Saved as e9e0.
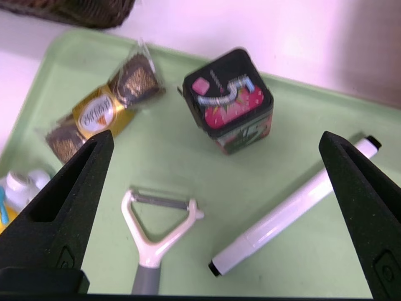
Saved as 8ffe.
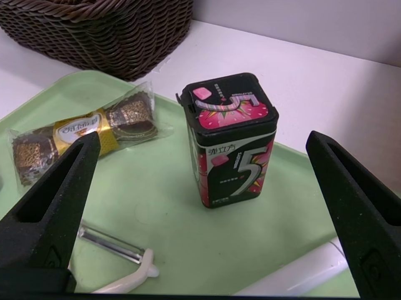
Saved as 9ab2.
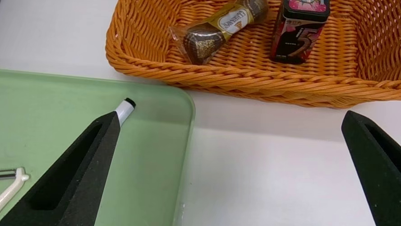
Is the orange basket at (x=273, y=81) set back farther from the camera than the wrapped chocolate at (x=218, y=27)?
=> no
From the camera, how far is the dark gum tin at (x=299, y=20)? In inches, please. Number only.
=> 11.2
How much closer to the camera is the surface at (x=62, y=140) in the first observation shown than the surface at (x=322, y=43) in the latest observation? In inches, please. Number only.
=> 5.3
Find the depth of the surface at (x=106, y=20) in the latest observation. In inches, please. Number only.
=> 16.4
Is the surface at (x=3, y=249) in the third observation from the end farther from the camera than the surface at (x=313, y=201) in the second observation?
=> no
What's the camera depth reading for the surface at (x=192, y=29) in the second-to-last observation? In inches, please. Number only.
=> 14.2
